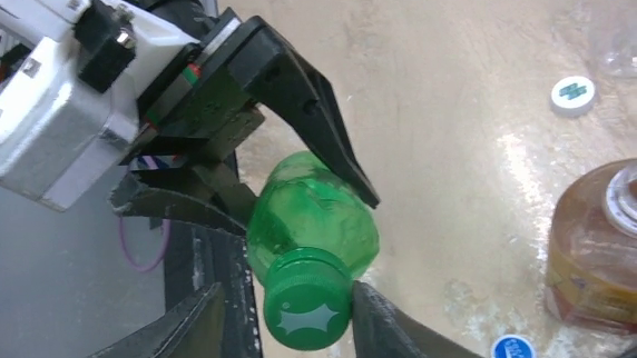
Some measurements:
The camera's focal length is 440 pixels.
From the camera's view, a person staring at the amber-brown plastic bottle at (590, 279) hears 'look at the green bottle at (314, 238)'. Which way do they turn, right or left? left
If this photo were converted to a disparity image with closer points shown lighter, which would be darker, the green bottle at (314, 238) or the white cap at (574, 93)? the white cap
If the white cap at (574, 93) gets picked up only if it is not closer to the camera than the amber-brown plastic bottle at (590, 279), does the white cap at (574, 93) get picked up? yes
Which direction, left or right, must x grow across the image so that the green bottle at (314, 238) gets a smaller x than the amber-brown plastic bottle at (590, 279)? right
